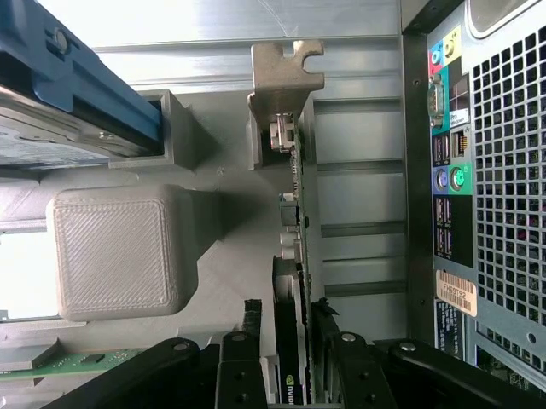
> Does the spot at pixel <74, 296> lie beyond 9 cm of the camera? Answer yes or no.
no
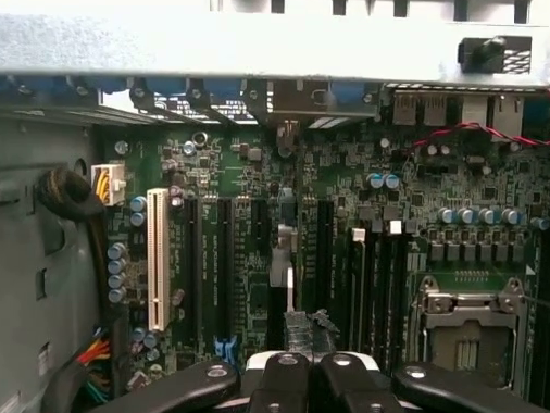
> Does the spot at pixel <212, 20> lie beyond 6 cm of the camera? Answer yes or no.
yes
